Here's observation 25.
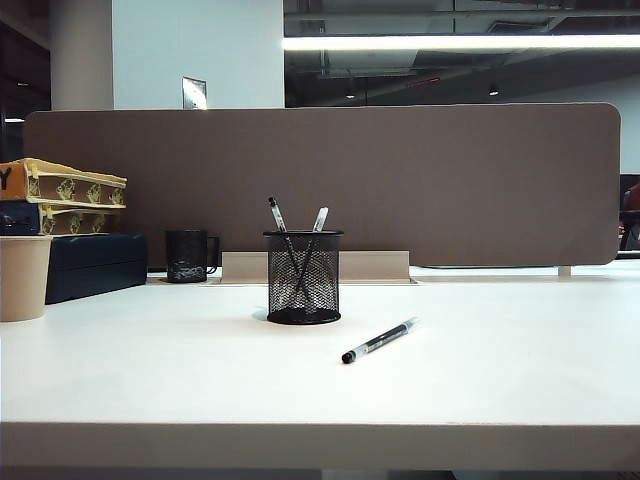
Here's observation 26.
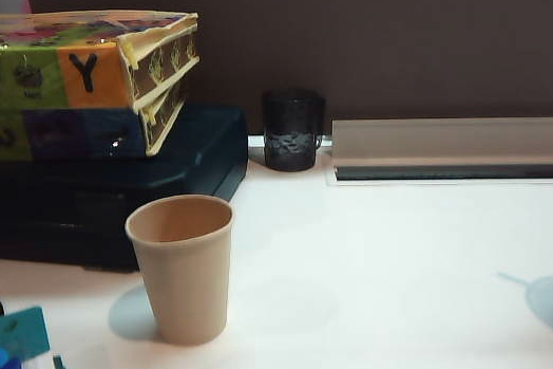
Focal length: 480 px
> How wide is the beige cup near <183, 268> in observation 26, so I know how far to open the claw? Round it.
0.06 metres.
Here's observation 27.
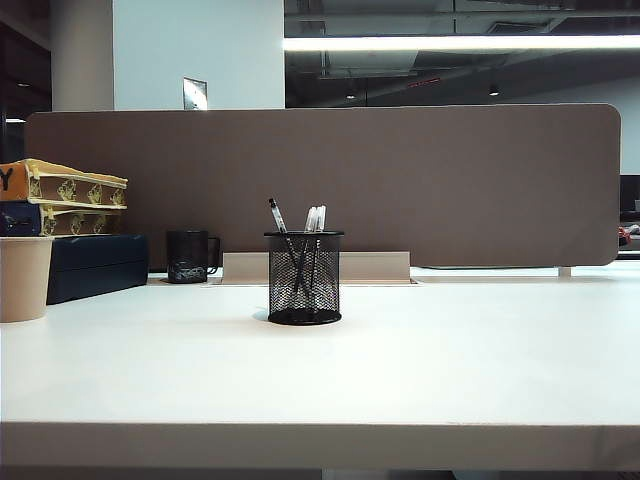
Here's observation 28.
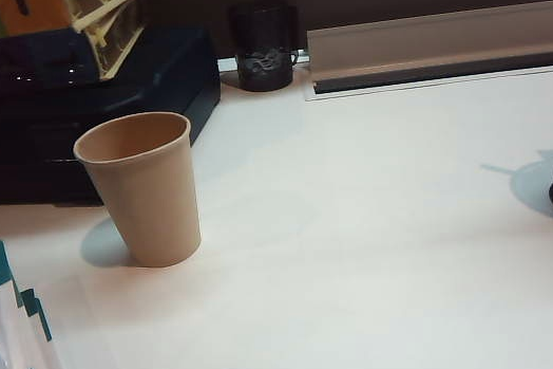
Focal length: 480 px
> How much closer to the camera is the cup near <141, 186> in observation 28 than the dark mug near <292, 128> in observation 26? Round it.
0.34 metres.
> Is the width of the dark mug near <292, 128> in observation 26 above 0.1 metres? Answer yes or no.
No.
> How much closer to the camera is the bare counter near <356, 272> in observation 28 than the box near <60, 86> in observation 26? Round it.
0.08 metres.
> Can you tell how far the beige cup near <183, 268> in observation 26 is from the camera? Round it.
0.32 metres.
